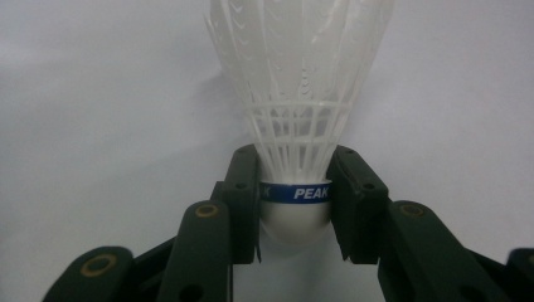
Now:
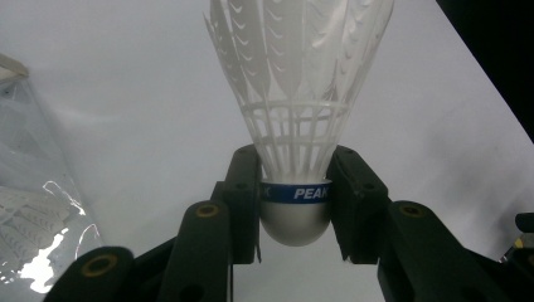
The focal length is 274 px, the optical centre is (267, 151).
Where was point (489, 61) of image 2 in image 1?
out of view
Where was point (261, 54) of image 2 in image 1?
moved
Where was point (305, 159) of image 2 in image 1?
moved
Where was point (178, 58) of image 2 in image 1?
out of view
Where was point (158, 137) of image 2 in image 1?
[159, 92]
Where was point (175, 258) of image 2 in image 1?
on the gripper
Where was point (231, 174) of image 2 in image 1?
on the gripper
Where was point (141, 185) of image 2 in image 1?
[119, 195]
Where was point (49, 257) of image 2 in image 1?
out of view
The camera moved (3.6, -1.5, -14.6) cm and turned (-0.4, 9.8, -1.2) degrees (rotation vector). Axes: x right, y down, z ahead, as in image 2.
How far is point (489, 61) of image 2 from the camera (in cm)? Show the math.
In image 1: out of view, so can't triangulate
Estimated depth ≈ 46.9 cm
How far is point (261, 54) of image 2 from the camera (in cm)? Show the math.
In image 1: it moved, so can't triangulate
Estimated depth ≈ 7.2 cm
